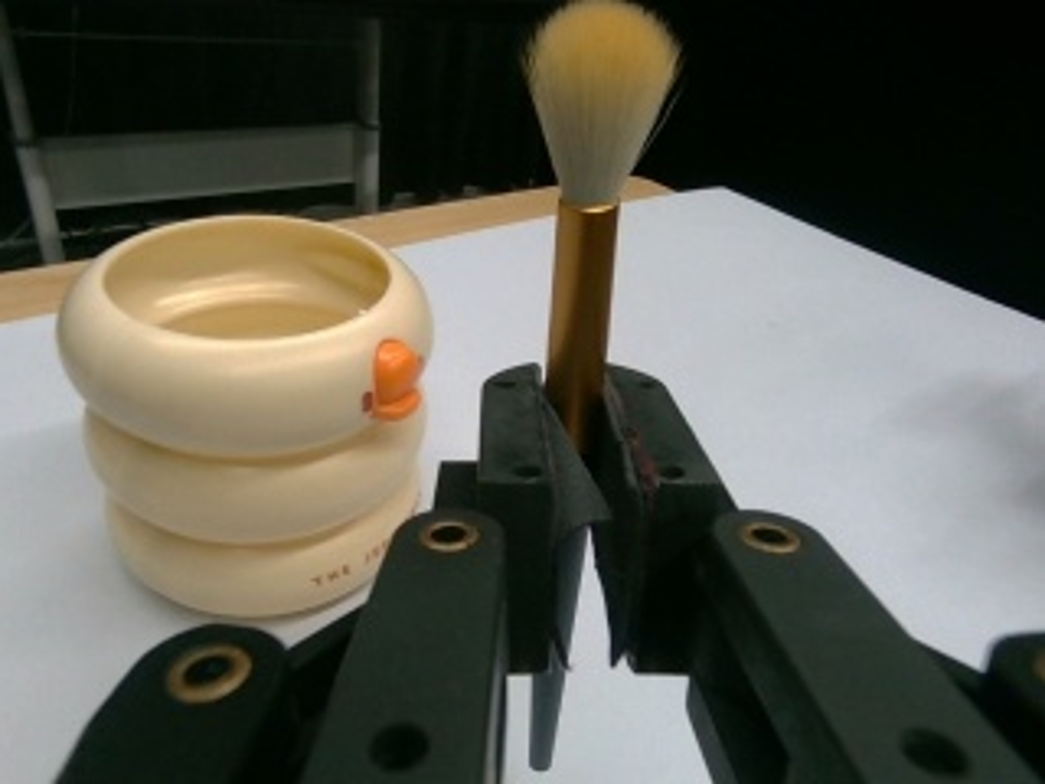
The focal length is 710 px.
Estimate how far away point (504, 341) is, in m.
0.384
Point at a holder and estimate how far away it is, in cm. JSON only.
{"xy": [246, 406], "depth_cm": 17.4}
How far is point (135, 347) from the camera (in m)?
0.172
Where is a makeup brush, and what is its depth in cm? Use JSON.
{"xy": [582, 279], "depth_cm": 9.2}
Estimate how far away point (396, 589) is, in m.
0.063
